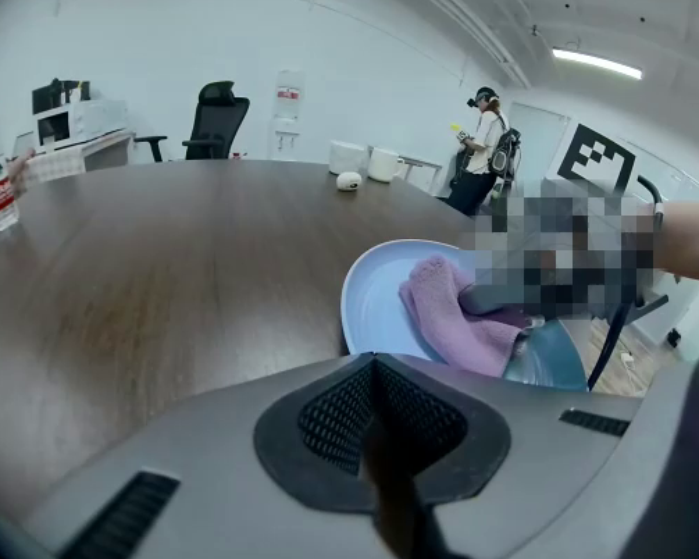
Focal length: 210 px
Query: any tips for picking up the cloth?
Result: pinch a raised fold
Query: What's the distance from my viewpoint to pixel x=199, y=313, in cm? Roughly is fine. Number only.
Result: 16
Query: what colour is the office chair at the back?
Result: black
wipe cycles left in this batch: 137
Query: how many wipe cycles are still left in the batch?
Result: There are 137 wipe cycles left.
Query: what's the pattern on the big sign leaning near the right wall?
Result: black and white square marker
